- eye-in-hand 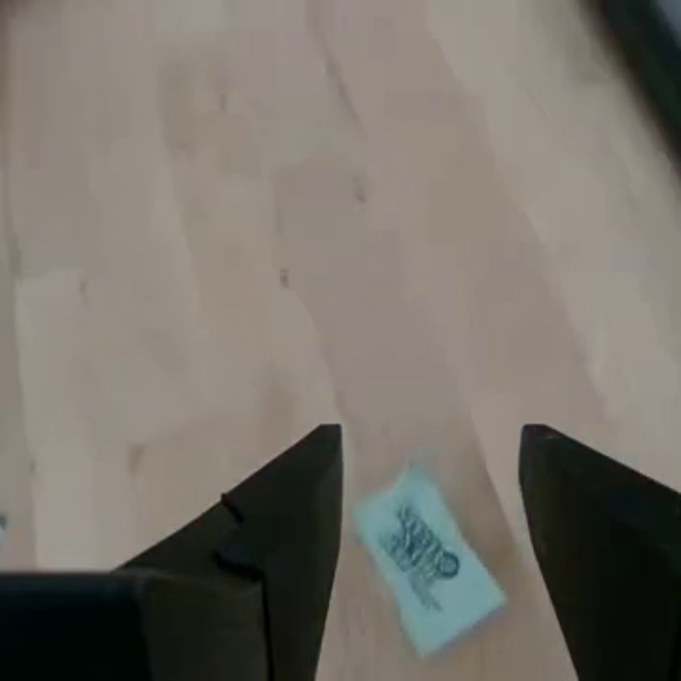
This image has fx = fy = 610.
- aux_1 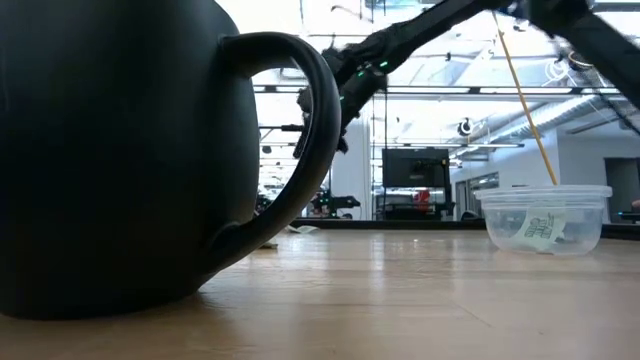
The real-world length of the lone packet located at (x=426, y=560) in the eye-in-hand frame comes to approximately 55 millimeters.
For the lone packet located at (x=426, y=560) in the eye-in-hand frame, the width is 31 millimeters.
